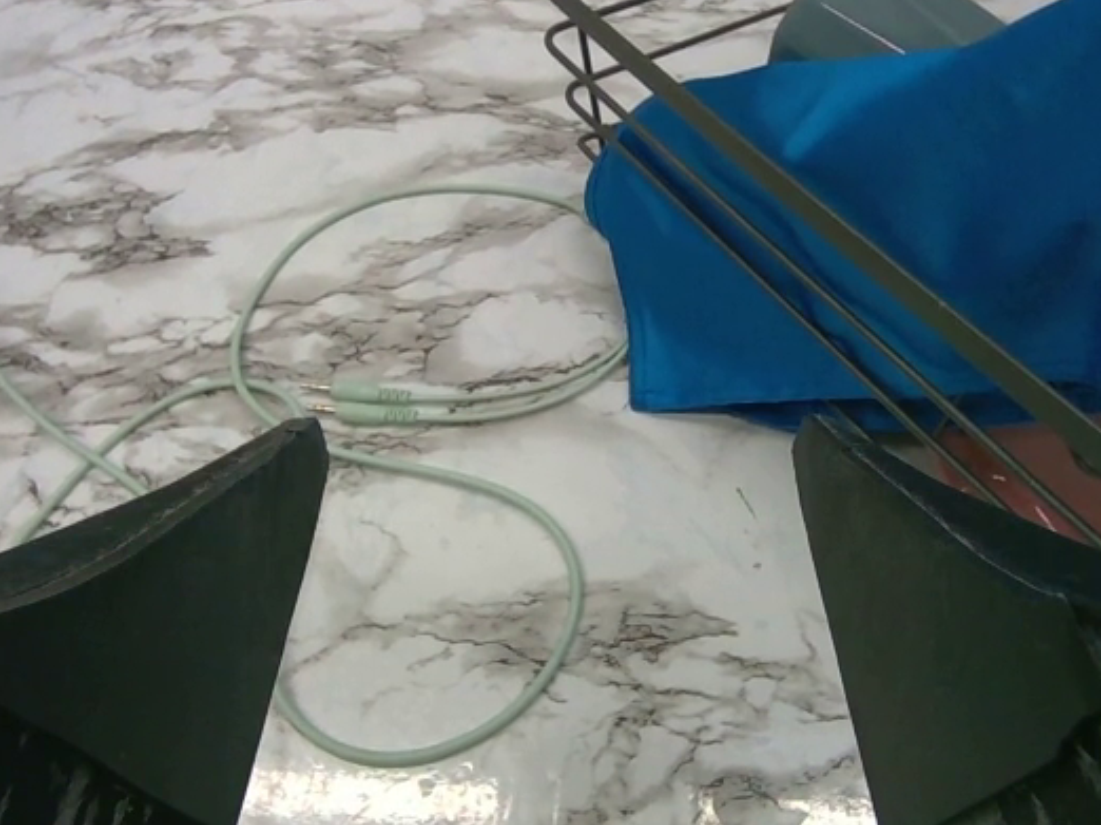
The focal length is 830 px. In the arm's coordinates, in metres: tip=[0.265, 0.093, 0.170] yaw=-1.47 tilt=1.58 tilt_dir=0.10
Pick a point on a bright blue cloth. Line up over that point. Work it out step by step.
Bright blue cloth: pixel (1055, 169)
Going straight down, the gripper lands at: (612, 705)
Gap right in the image ~ 0.118 m
Gap up in the image ~ 0.076 m
Image right, in the arm's axes = (cos(yaw), sin(yaw)) = (cos(-1.47), sin(-1.47)) = (0.101, -0.995)
Image up, in the arm's axes = (-sin(yaw), cos(yaw)) = (0.995, 0.101)
Move = gap right * image right + gap up * image up = 0.118 * (0.101, -0.995) + 0.076 * (0.995, 0.101) = (0.088, -0.110) m
Target = tip + move = (0.265, 0.093) + (0.088, -0.110) = (0.353, -0.017) m
Length of the move = sqrt(0.088**2 + (-0.110)**2) = 0.141 m
Lined up already (within 0.02 m)? 0.141 >= 0.02, so no
